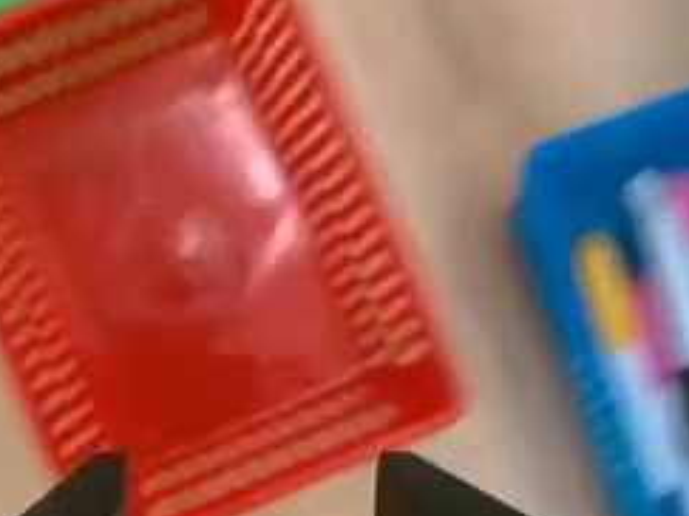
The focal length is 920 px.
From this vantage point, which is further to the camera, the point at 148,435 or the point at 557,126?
the point at 557,126

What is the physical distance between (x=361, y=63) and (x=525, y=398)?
0.125 m

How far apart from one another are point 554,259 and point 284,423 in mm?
95

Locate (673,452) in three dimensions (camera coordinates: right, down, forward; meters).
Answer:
(0.101, 0.062, 0.311)

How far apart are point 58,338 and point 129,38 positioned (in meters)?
0.098

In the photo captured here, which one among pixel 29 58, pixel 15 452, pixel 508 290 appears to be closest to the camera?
pixel 29 58

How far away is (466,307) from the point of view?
12.63 inches

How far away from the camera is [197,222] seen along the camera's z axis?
1.001ft

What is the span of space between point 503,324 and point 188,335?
105 mm

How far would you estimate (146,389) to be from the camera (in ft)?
0.974

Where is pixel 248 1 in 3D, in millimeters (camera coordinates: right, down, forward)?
(-30, -77, 282)

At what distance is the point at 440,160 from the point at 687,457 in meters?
0.123

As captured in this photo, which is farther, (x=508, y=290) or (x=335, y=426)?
(x=508, y=290)

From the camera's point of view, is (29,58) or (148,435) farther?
(148,435)

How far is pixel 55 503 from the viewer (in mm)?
85

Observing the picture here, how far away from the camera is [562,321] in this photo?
0.984 ft

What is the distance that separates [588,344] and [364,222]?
3.32 inches

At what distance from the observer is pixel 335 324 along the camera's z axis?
31.1 centimetres

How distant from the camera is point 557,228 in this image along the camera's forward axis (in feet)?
0.912

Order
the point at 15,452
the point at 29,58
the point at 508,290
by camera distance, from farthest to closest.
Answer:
the point at 508,290
the point at 15,452
the point at 29,58

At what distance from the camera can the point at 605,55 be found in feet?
1.107

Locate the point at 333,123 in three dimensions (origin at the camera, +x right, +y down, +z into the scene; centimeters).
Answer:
(-0.5, -3.8, 26.7)

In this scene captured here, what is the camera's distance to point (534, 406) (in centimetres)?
32.2
